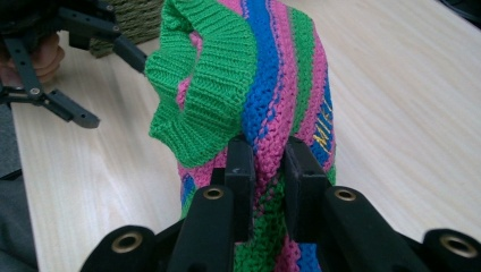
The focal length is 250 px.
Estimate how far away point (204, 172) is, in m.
0.116
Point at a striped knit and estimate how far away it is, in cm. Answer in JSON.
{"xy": [236, 69], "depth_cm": 10.4}
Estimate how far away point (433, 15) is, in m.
0.362
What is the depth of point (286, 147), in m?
0.092
